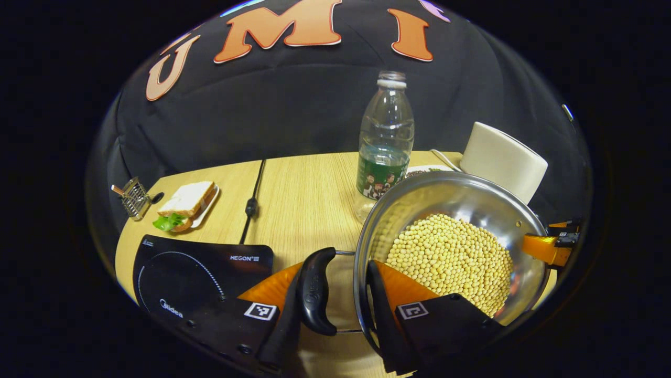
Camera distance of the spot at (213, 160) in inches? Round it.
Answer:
16 inches
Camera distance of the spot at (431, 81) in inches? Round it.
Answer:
11 inches
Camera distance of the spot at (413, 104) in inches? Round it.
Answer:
13 inches
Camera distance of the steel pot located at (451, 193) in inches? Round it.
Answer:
7 inches
